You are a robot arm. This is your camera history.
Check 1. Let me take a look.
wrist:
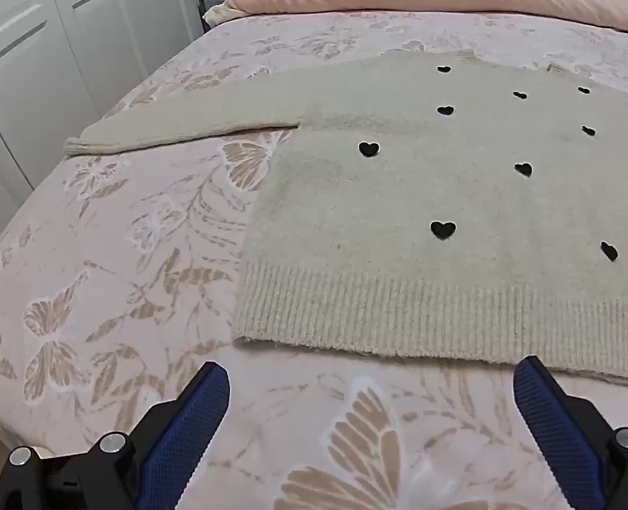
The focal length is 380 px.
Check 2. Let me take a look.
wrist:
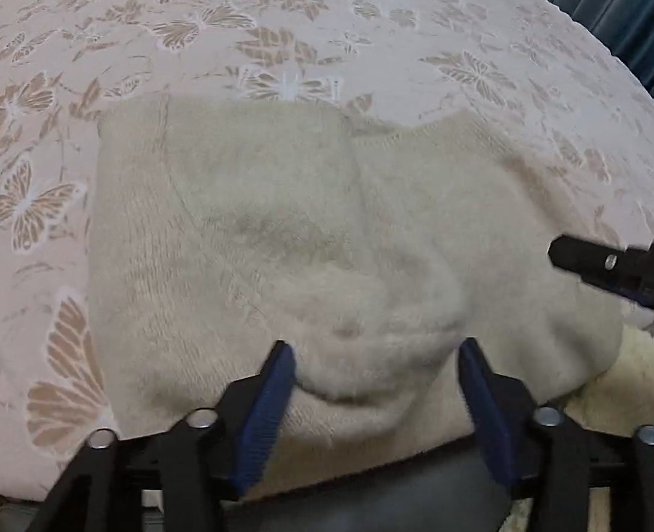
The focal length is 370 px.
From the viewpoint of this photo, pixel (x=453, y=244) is 9.2 inches away.
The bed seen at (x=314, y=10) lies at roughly 17.9 inches from the camera.
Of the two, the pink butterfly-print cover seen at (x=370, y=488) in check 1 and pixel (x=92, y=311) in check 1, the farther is pixel (x=92, y=311) in check 1.
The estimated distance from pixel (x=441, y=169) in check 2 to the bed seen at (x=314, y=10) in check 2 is 14.5 inches.
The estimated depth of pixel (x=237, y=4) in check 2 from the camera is 17.3 inches.
